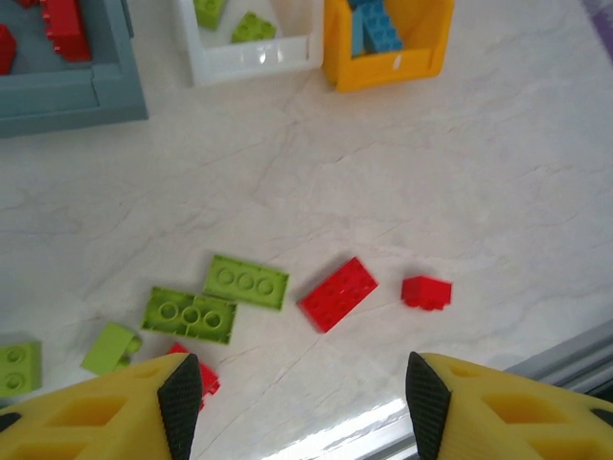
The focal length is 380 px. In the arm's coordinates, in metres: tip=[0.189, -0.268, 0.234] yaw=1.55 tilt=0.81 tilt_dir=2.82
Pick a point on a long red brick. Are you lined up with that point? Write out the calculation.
Long red brick: at (337, 294)
Spot straight below the gripper: (220, 358)
Gap right in the picture ≈ 0.089 m
Gap up in the picture ≈ 0.049 m
Picture right, in the arm's axes = (cos(yaw), sin(yaw)) = (cos(1.55), sin(1.55)) = (0.021, 1.000)
Picture up, in the arm's axes = (-sin(yaw), cos(yaw)) = (-1.000, 0.021)
Move = gap right · picture right + gap up · picture up = 0.089 · (0.021, 1.000) + 0.049 · (-1.000, 0.021) = (-0.047, 0.090) m
Target = tip + move = (0.189, -0.268) + (-0.047, 0.090) = (0.142, -0.178) m
Distance to move = √((-0.047)² + 0.090²) = 0.102 m
Lined up (within 0.02 m)? 0.102 ≥ 0.02, so no
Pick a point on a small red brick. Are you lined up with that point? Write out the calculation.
Small red brick: at (426, 292)
Spot straight below the gripper: (220, 358)
Gap right in the picture ≈ 0.164 m
Gap up in the picture ≈ 0.051 m
Picture right, in the arm's axes = (cos(yaw), sin(yaw)) = (cos(1.55), sin(1.55)) = (0.021, 1.000)
Picture up, in the arm's axes = (-sin(yaw), cos(yaw)) = (-1.000, 0.021)
Move = gap right · picture right + gap up · picture up = 0.164 · (0.021, 1.000) + 0.051 · (-1.000, 0.021) = (-0.048, 0.165) m
Target = tip + move = (0.189, -0.268) + (-0.048, 0.165) = (0.141, -0.103) m
Distance to move = √((-0.048)² + 0.165²) = 0.172 m
Lined up (within 0.02 m)? 0.172 ≥ 0.02, so no
